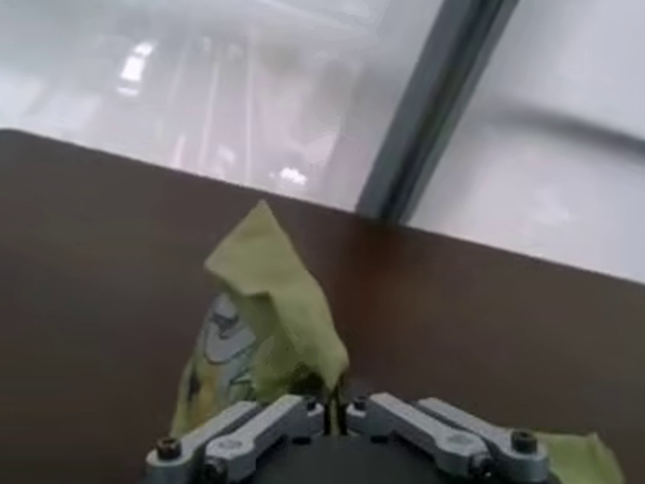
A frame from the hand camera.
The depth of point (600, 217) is 87 centimeters.
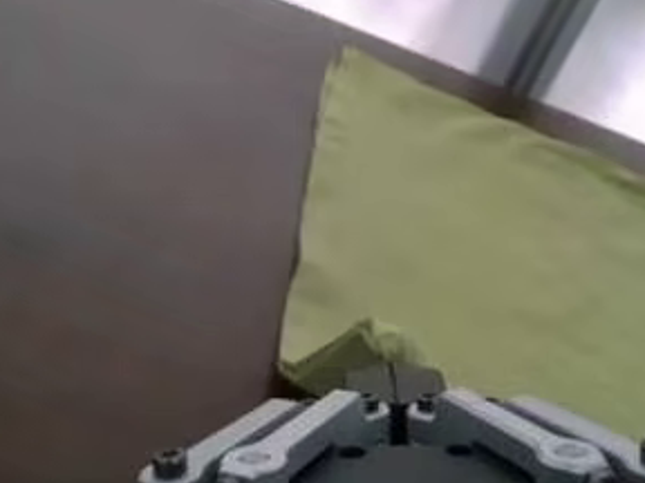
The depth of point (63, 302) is 33 centimeters.
